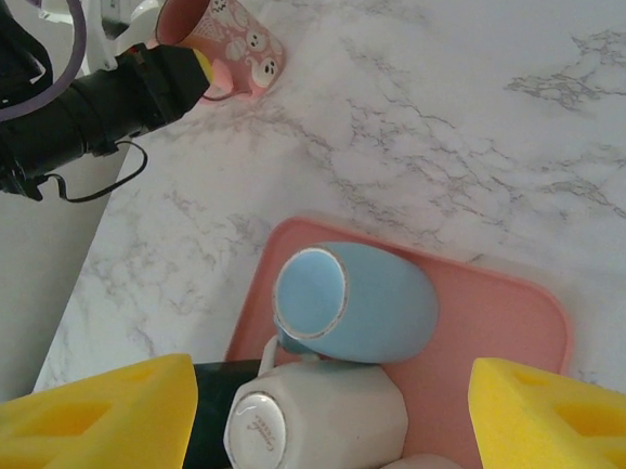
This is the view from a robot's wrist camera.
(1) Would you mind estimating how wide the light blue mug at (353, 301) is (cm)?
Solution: The light blue mug at (353, 301): about 7.4 centimeters.
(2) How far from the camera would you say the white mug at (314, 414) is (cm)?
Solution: That's 23.7 centimeters.
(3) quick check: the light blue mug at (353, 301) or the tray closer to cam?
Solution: The light blue mug is in front.
